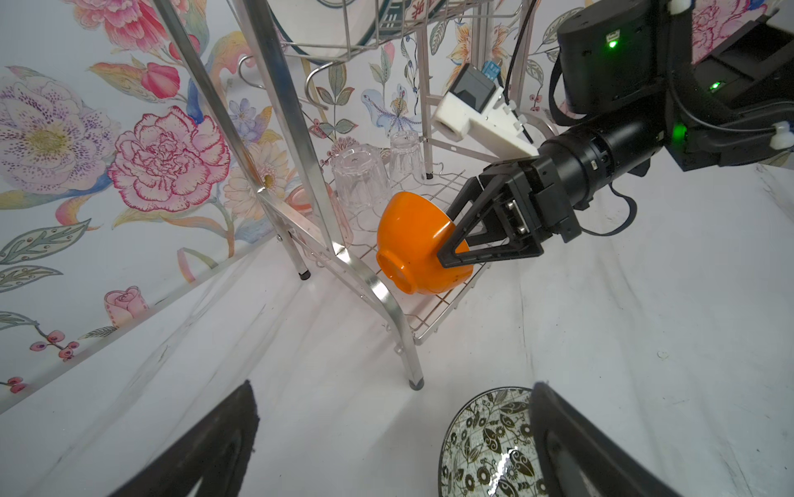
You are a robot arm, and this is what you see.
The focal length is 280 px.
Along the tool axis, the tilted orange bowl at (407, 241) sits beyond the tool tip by one hundred seventy-six millimetres.
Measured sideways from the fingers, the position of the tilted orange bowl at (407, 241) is seventeen millimetres to the right.
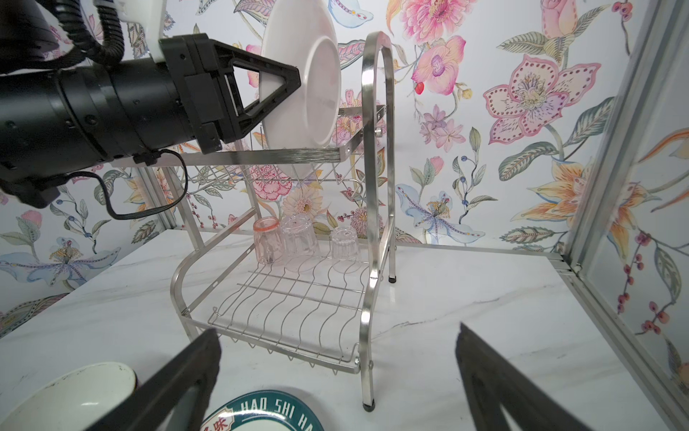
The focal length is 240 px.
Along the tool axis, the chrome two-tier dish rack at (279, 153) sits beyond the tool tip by one hundred forty-five millimetres.
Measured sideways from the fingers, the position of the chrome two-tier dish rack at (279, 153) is forty-six millimetres to the left.
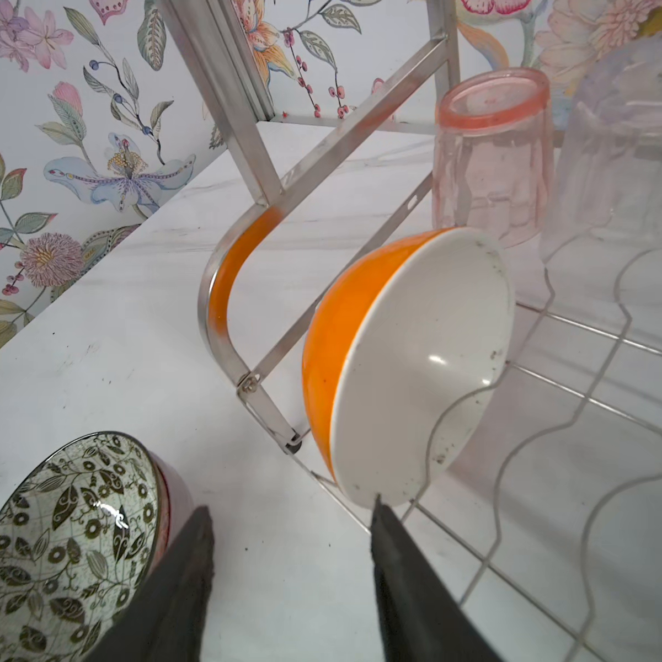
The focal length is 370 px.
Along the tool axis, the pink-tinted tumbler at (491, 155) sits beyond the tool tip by one hundred fifty-nine millimetres.
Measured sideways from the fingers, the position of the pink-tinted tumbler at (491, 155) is one hundred seventeen millimetres to the right.
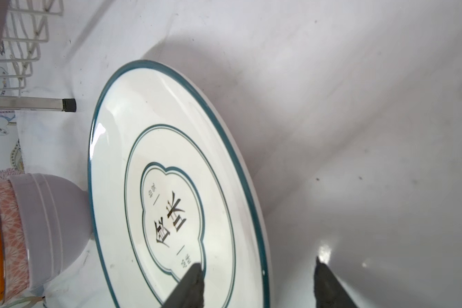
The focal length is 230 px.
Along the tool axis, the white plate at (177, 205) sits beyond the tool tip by sixty-one millimetres.
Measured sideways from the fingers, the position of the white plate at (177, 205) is fifty-one millimetres to the left.
